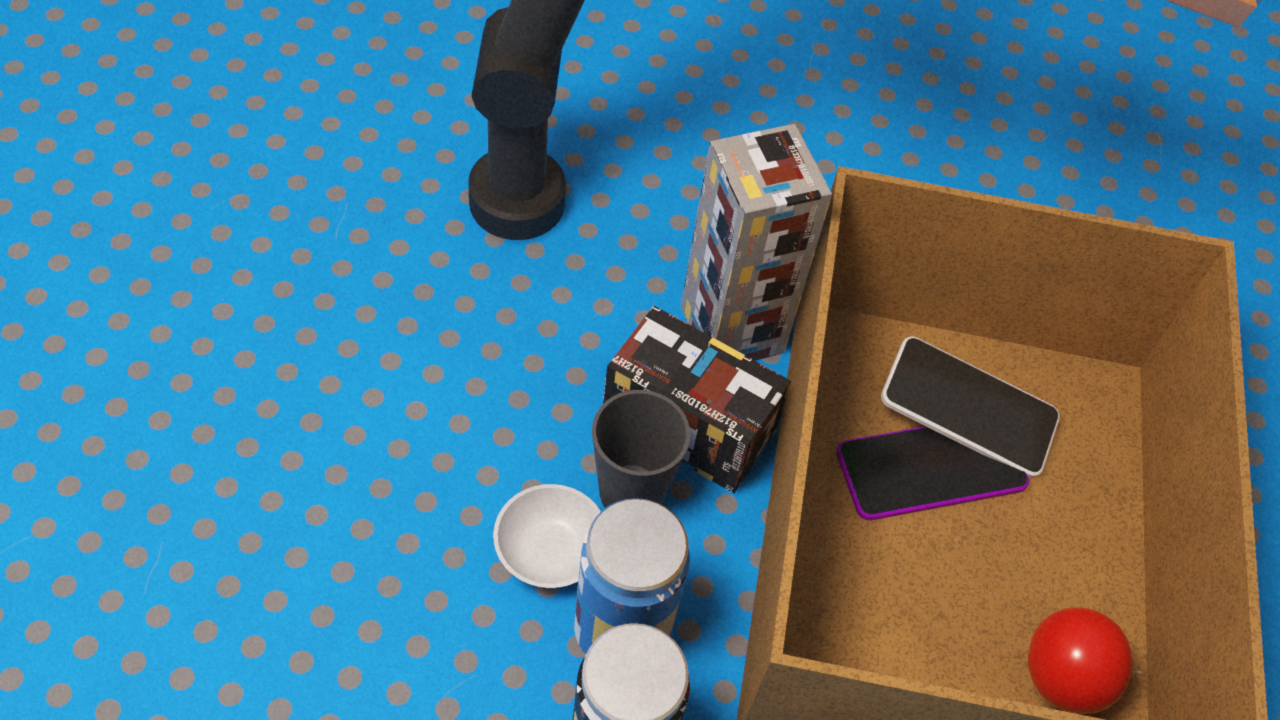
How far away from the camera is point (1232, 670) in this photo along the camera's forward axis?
88.2 centimetres

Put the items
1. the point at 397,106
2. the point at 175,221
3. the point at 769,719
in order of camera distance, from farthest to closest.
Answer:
the point at 397,106 → the point at 175,221 → the point at 769,719

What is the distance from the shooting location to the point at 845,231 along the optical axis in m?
1.100

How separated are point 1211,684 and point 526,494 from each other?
1.606 ft

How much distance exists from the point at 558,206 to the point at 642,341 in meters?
0.190

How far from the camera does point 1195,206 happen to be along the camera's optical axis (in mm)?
1285

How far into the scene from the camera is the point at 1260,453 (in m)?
1.142

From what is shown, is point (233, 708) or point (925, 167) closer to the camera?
point (233, 708)

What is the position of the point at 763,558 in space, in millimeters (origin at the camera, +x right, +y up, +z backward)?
(91, -146, -1026)

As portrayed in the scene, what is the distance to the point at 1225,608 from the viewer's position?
0.911 m

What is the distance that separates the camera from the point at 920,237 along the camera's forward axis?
3.576 ft

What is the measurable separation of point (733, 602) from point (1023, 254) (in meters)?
0.352

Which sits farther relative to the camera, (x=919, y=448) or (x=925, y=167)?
(x=925, y=167)

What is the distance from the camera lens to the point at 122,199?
1192mm

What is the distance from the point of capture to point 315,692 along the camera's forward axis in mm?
972

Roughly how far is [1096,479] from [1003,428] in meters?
0.085

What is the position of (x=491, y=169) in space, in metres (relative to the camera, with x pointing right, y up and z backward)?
(-0.124, 0.159, -1.164)
